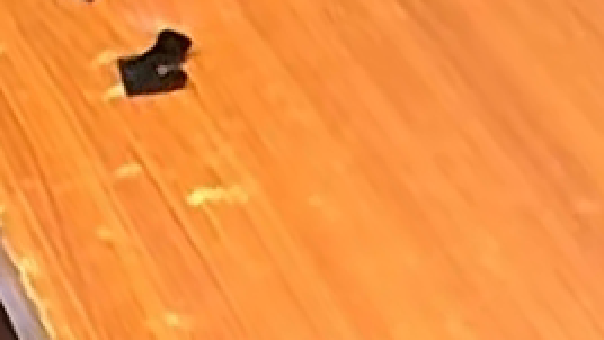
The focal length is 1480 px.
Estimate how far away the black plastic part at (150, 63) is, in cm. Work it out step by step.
Endpoints: (117, 62), (187, 61)
Real size ≈ 2.5 cm
Apparent size = √((187 − 117)² + (62 − 61)²) = 70 px
Depth = focal length × real size ÷ apparent size = 1480 × 2.5 ÷ 70 = 52.9 cm
